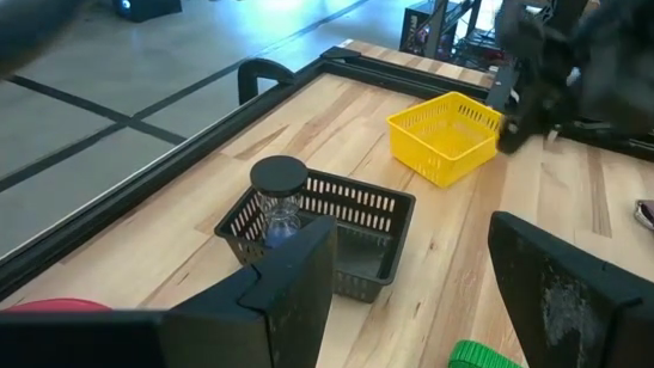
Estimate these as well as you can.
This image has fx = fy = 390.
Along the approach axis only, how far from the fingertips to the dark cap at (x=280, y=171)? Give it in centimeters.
19.8 centimeters
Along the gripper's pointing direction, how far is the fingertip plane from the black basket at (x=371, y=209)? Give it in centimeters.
26.1 centimeters
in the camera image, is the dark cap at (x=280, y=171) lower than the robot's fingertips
no
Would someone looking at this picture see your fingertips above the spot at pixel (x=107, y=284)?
yes
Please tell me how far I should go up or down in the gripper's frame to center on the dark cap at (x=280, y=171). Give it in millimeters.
down: 61 millimeters
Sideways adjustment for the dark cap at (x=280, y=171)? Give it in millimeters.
left: 95 millimeters
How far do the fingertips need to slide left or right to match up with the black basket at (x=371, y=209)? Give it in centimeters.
left: 2.3 centimeters
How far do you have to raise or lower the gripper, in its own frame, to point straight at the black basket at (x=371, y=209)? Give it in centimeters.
down: 12.7 centimeters
